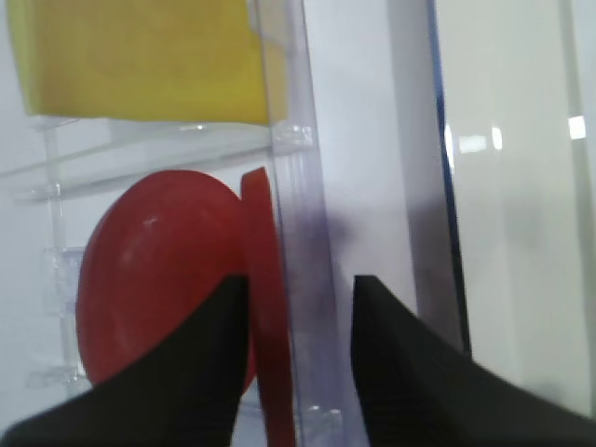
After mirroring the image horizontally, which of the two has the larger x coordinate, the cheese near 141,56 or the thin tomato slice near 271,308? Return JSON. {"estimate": "the cheese"}
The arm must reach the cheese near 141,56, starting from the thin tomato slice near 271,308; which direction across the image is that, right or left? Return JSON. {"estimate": "left"}
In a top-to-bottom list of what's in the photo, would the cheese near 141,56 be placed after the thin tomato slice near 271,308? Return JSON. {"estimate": "no"}
